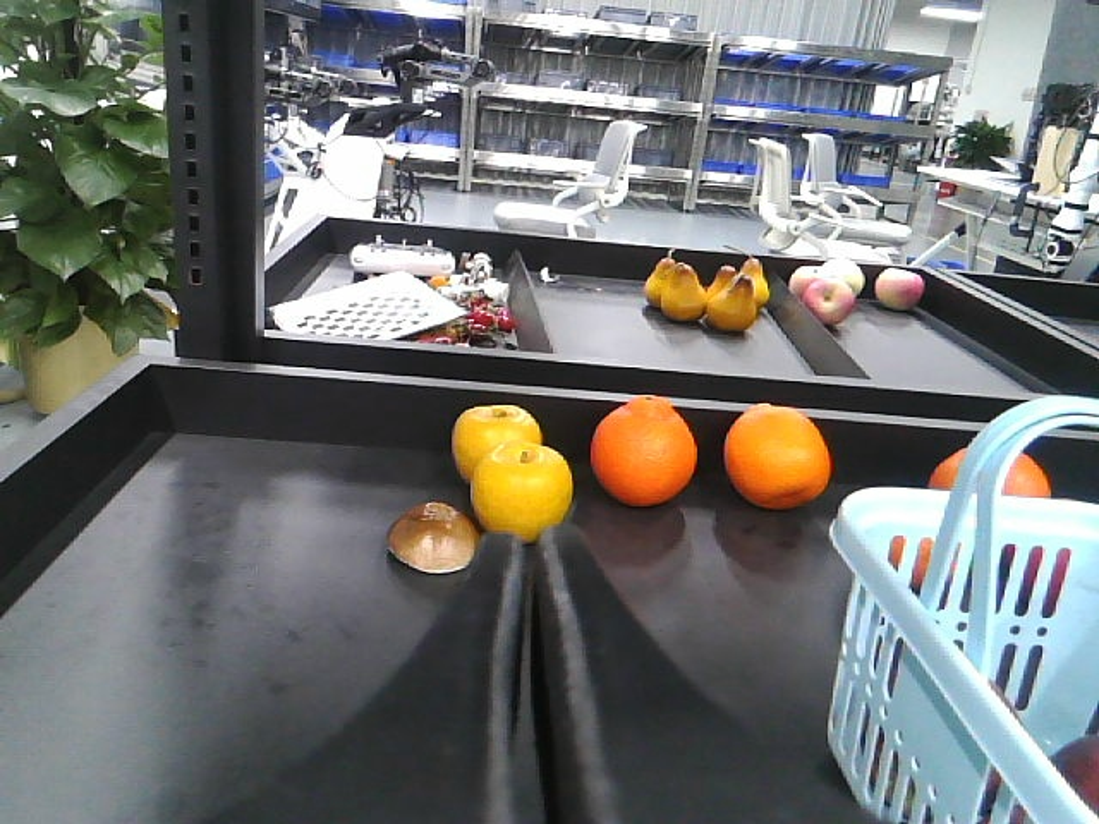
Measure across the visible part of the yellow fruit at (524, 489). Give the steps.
True span ~ 7.8 cm
Edge pixels: (473, 474), (569, 504)
Apparent span = sqrt((569 - 473)**2 + (504 - 474)**2) = 101 px
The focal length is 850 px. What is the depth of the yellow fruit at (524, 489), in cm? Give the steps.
Distance from the camera = focal length * true span / apparent span = 850 * 7.8 / 101 = 65.6 cm
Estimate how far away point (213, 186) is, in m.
0.75
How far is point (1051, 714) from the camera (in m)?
0.50
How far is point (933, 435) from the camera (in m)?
0.84
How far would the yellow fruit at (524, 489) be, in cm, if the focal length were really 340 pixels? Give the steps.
Distance from the camera = focal length * true span / apparent span = 340 * 7.8 / 101 = 26.3 cm
